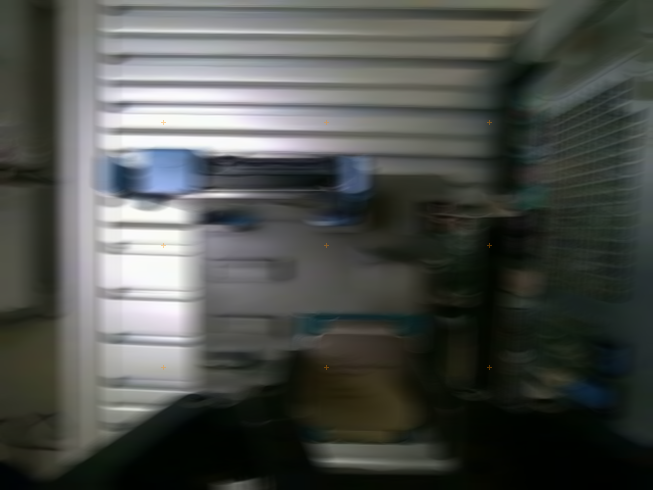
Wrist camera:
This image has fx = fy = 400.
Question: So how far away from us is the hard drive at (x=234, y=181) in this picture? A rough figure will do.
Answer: Around 18cm

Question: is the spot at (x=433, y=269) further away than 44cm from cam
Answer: No

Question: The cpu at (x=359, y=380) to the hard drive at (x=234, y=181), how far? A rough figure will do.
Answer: Around 10cm

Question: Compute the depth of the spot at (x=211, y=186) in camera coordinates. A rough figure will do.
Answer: Around 18cm

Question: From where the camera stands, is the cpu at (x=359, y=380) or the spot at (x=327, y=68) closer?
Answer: The cpu at (x=359, y=380)

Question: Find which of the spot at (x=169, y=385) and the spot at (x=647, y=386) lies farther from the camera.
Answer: The spot at (x=169, y=385)

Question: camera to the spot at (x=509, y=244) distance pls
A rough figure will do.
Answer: Around 32cm

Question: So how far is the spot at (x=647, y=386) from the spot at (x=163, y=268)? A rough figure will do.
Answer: Around 33cm

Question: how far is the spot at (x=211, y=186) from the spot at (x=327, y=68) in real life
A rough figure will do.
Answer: Around 20cm

